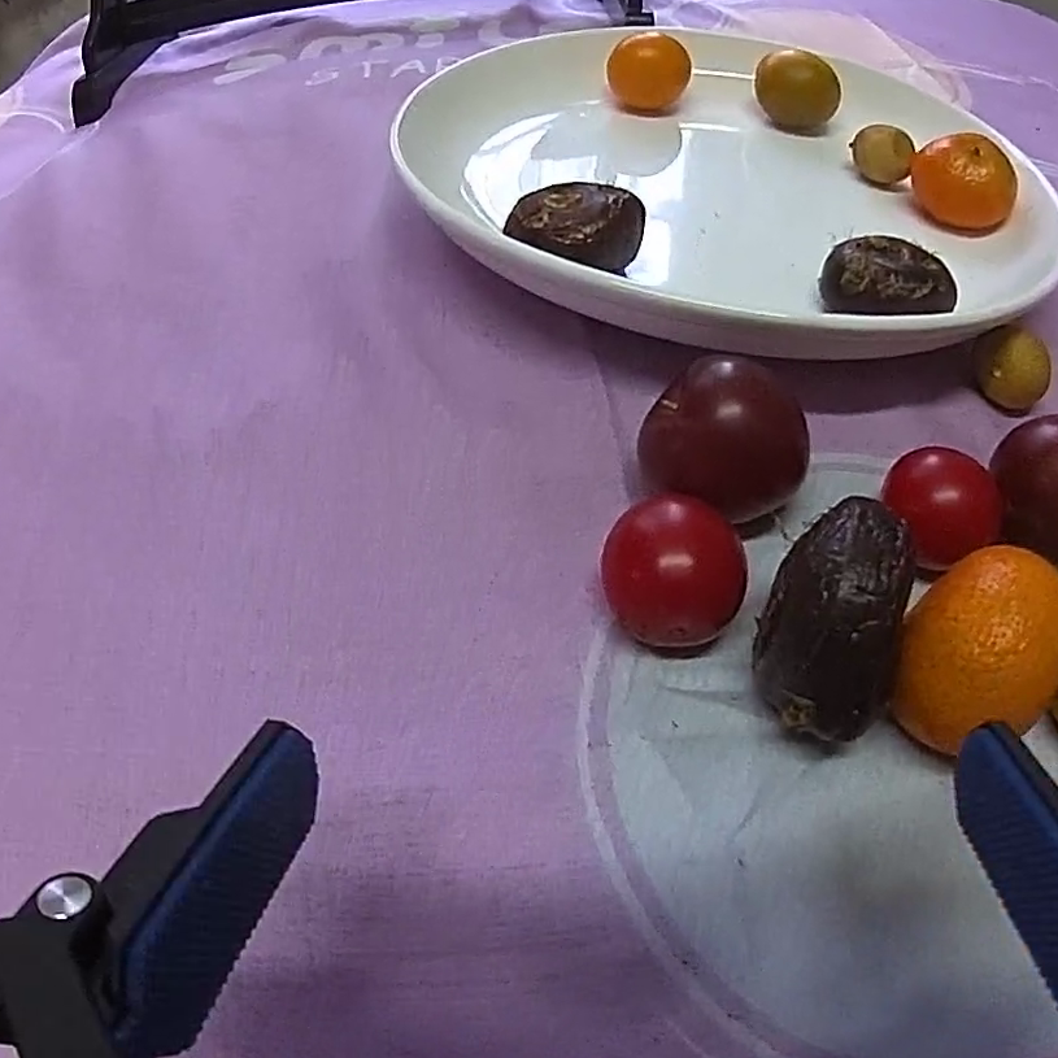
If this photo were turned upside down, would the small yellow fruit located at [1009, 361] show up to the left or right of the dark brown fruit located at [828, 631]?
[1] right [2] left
[2]

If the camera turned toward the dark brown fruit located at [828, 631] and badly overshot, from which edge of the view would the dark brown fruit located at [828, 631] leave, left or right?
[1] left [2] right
[1]

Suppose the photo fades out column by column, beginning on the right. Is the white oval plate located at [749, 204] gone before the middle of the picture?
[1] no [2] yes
[2]

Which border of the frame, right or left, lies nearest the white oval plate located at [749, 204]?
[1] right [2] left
[1]

